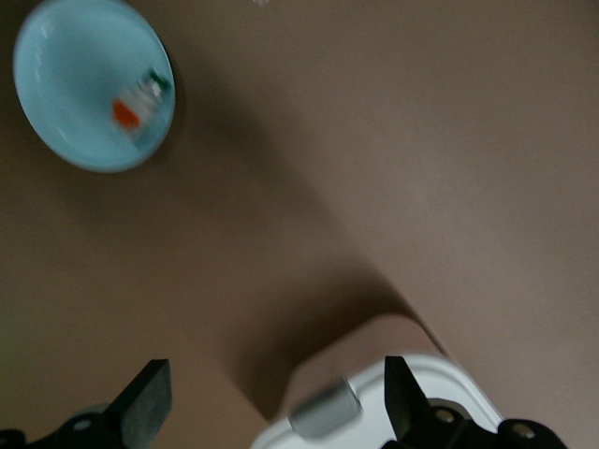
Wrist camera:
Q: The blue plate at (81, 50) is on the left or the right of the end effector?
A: left
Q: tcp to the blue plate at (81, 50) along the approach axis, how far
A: 26.8 cm
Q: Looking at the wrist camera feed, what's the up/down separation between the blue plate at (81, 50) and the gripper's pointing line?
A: up 24.3 cm
